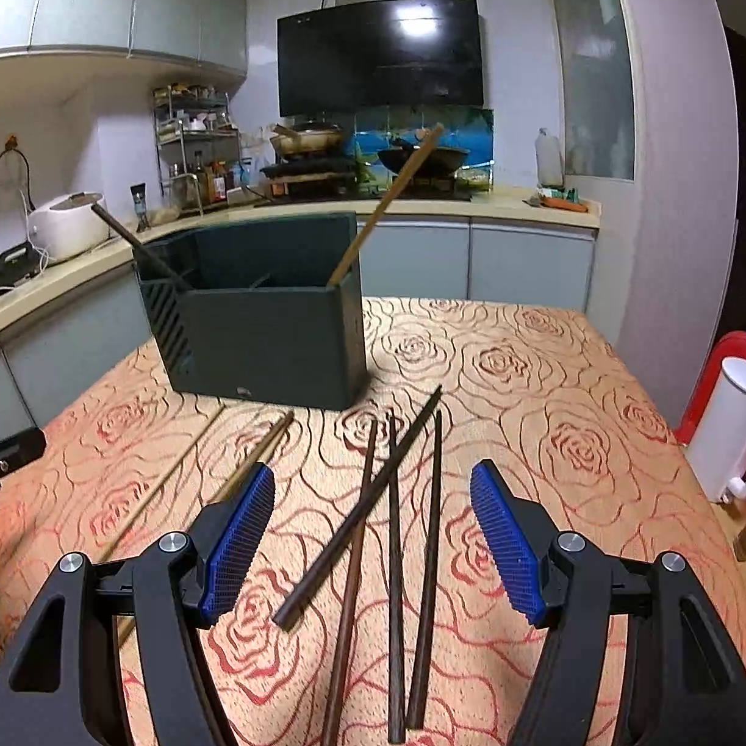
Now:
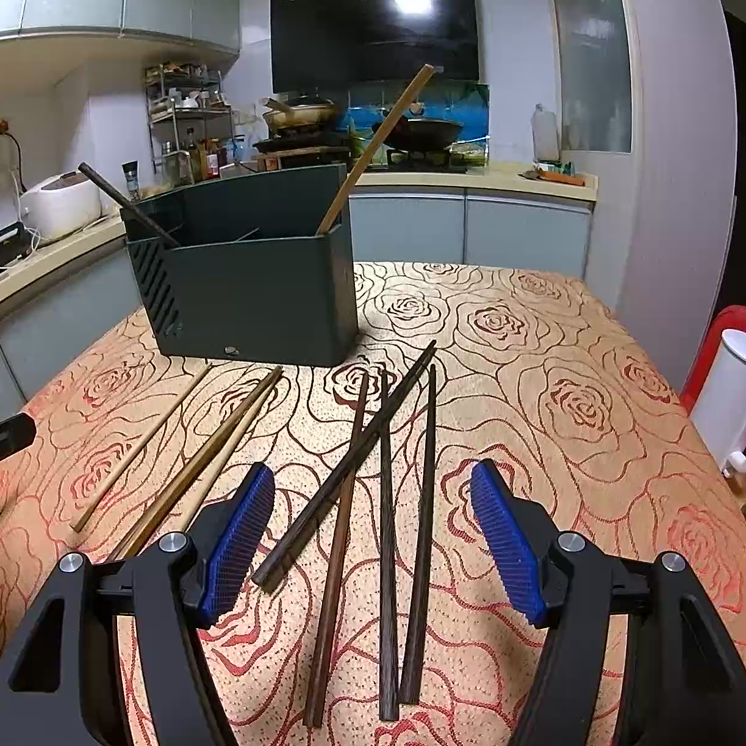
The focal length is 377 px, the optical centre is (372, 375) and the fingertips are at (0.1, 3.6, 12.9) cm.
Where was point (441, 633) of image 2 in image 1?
[444, 667]
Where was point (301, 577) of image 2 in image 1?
[316, 617]
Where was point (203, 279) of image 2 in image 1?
[216, 323]
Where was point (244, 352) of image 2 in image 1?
[255, 394]
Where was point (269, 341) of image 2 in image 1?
[281, 383]
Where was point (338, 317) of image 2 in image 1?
[348, 361]
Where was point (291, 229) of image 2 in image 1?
[302, 278]
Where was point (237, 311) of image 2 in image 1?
[250, 355]
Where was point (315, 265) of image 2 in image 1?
[327, 314]
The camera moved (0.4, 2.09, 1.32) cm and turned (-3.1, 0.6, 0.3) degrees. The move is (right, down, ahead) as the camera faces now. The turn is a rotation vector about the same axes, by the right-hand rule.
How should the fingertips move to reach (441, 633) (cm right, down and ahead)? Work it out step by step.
Same point in image 1: (444, 667)
Lens distortion: too large to triangulate
Depth ≈ 13.5 cm
Right of the camera ≈ 3.0 cm
Down from the camera ≈ 11.3 cm
Offset = (right, down, depth) - fingertips = (3.0, 11.3, 13.5) - (0.1, 3.6, 12.9) = (2.9, 7.7, 0.6) cm
If I closed now, would that point be between the fingertips? no
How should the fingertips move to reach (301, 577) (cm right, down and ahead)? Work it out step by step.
Same point in image 1: (316, 617)
Lens distortion: significant, but it mostly cancels in the depth
Corrected for the turn = (316, 617) rotated by (3.1, -0.6, -0.3) degrees = (315, 590)
Disparity in x = 315 - 301 = 14 px
Pixels from centre = 315 - 372 = -57 px
Depth = (focal length * move right - pixels from centre * move ahead) / disparity = (377 * 0.4 - (-57) * 1.32) / 14 = (150.8 - (-75.24)) / 14 = 226.04 / 14 = 16.1 cm
Right of the camera ≈ -3.5 cm
Down from the camera ≈ 9.8 cm
Offset = (right, down, depth) - fingertips = (-3.5, 9.8, 16.1) - (0.1, 3.6, 12.9) = (-3.6, 6.2, 3.2) cm
If I closed now, would that point be between the fingertips? no
